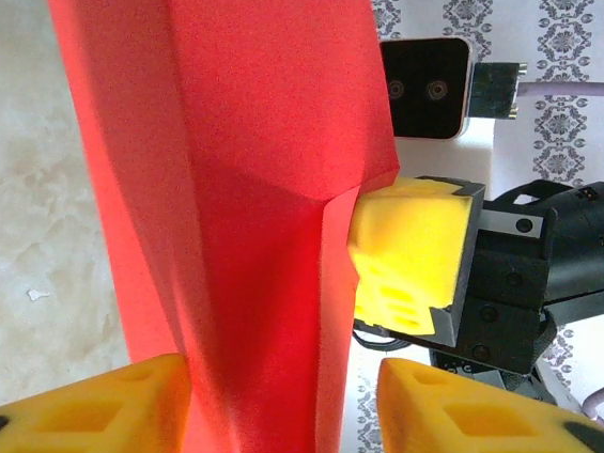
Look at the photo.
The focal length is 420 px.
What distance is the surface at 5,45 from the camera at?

21.8 cm

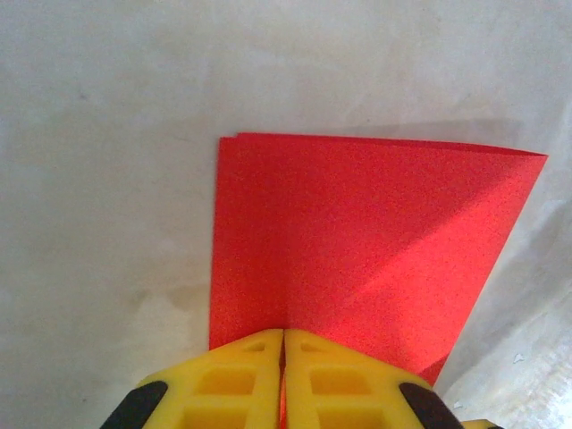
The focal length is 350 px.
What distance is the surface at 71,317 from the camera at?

6.4 cm

